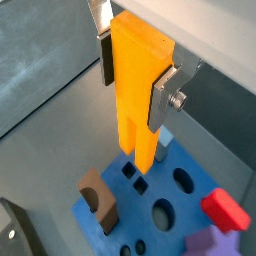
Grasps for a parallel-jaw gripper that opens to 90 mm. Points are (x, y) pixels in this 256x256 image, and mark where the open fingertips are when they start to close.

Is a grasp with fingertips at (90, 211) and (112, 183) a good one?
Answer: Yes

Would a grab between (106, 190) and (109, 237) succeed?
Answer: No

